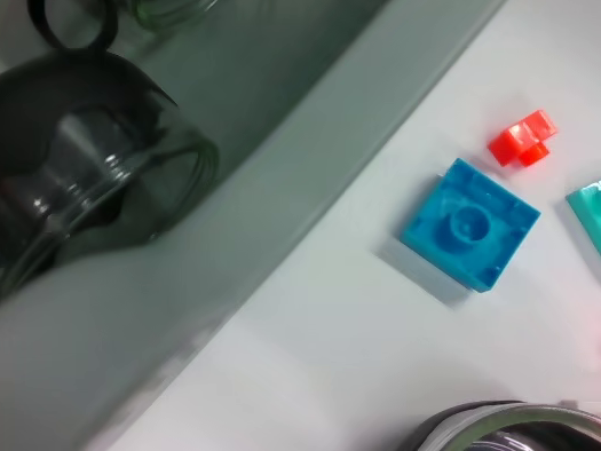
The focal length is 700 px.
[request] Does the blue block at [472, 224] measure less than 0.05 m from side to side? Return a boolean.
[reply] True
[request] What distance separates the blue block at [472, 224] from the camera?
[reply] 0.232 m
